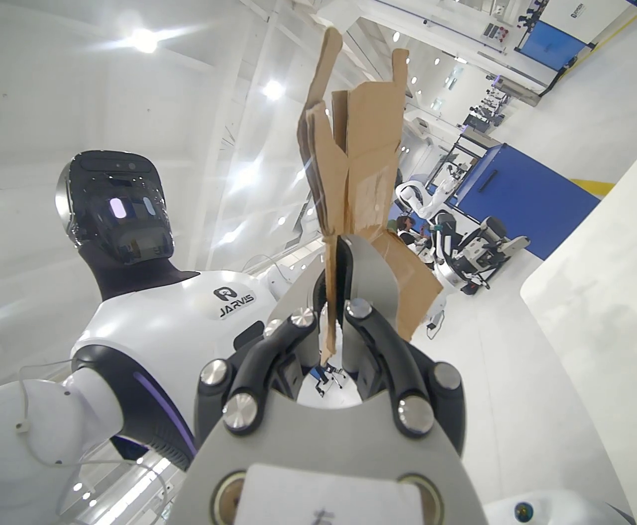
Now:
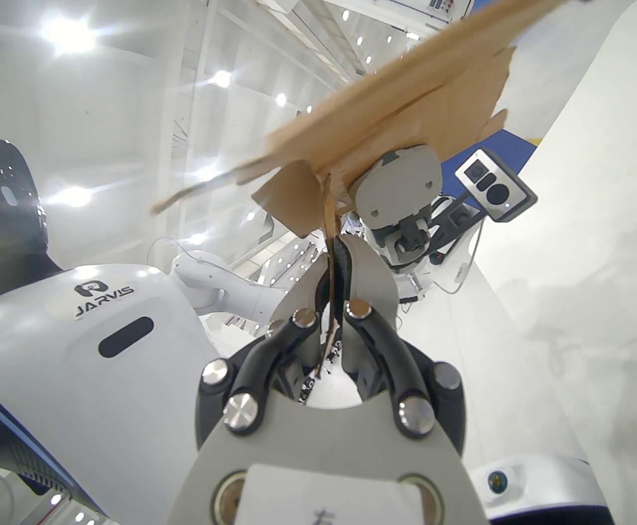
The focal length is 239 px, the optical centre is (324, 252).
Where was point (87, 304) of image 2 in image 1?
[226, 307]
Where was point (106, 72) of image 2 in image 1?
[171, 76]
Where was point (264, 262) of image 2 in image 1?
[288, 266]
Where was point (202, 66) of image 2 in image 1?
[256, 77]
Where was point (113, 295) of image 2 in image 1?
[242, 301]
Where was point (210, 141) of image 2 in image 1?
[254, 147]
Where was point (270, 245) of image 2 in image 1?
[297, 251]
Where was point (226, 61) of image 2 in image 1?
[279, 74]
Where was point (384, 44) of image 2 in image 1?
[431, 66]
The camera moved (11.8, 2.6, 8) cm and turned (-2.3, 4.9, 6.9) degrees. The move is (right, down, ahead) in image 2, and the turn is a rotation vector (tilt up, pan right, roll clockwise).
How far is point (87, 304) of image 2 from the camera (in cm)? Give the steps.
Match in image 1: (226, 307)
Lens distortion: too large to triangulate
Estimated depth ≈ 26.4 cm
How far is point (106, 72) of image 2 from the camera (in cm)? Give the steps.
Match in image 1: (171, 76)
Lens distortion: too large to triangulate
Estimated depth ≈ 270.4 cm
